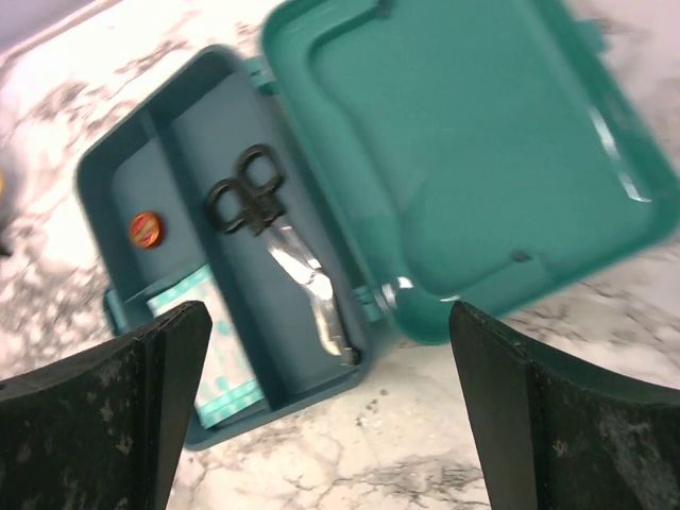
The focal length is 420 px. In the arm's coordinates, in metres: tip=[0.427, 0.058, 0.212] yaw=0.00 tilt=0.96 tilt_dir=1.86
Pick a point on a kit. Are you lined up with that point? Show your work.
Kit: at (414, 156)
Going straight down, the gripper lands at: (387, 299)
Error right in the picture ≈ 0.010 m
Error up in the picture ≈ 0.081 m
Picture right, in the arm's axes = (cos(yaw), sin(yaw)) = (cos(0.00), sin(0.00)) = (1.000, 0.000)
Picture up, in the arm's axes = (-sin(yaw), cos(yaw)) = (0.000, 1.000)
Move = error right × picture right + error up × picture up = 0.010 × (1.000, 0.000) + 0.081 × (0.000, 1.000) = (0.010, 0.081) m
New position = tip + move = (0.427, 0.058) + (0.010, 0.081) = (0.437, 0.139) m
Length of the move = √(0.010² + 0.081²) = 0.082 m
Lined up (within 0.02 m)? 0.082 ≥ 0.02, so no
